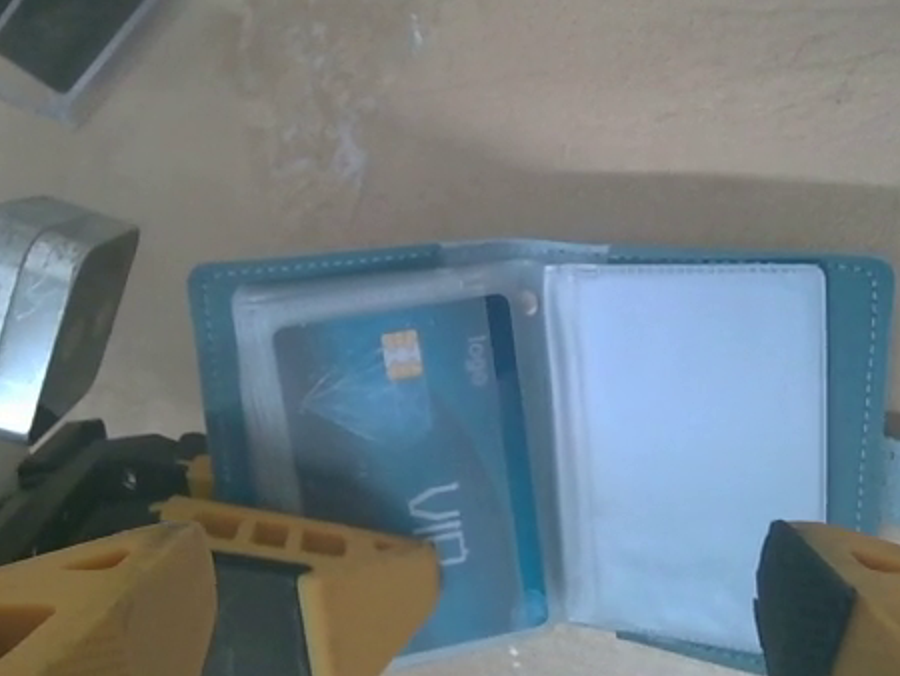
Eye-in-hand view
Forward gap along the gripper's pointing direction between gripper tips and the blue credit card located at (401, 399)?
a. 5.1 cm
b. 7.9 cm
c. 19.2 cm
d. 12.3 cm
b
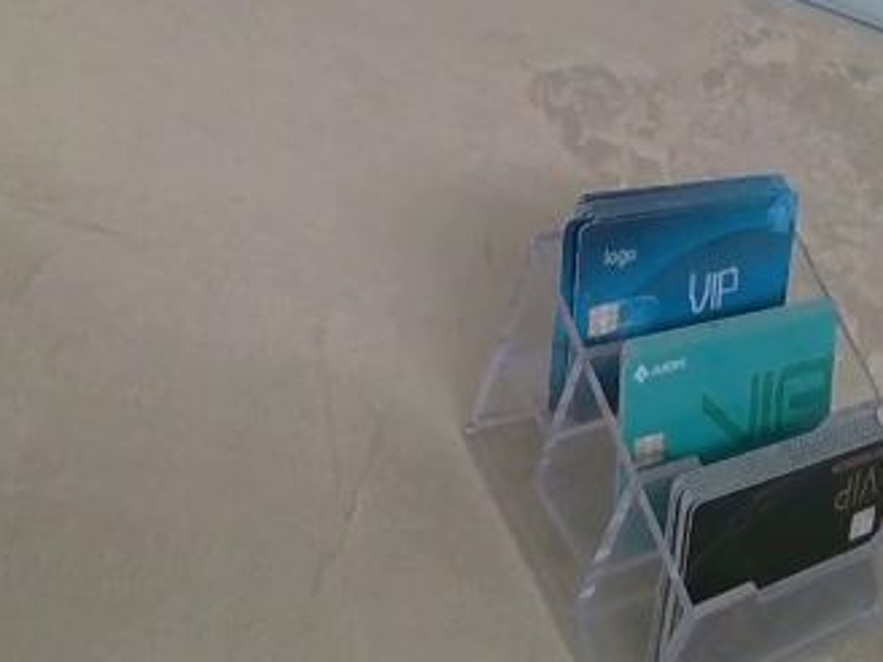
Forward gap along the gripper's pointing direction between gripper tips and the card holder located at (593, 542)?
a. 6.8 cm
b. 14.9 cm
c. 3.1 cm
b
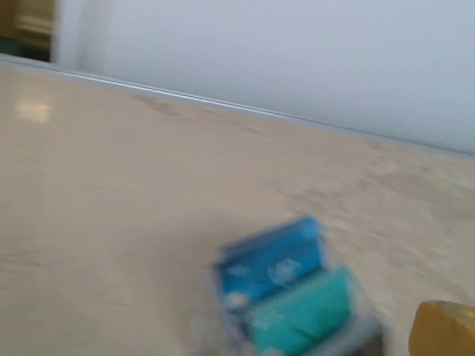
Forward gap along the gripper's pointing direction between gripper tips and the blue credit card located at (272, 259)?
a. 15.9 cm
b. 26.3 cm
a
